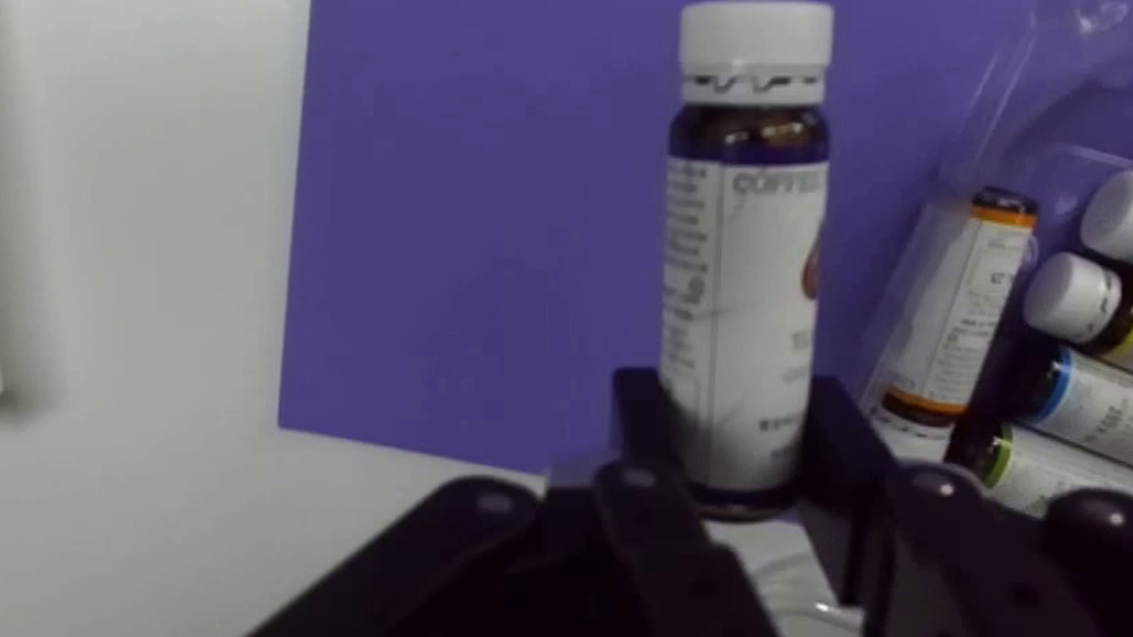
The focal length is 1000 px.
Query: What size is the bottle at 749,141 along its longest edge? Tell me briefly.
Result: I'd put the bottle at 749,141 at 7.6 cm.
Query: I'm about to grab the bottle at 749,141. How wide is it? Tell me briefly.
Result: About 2.2 cm.
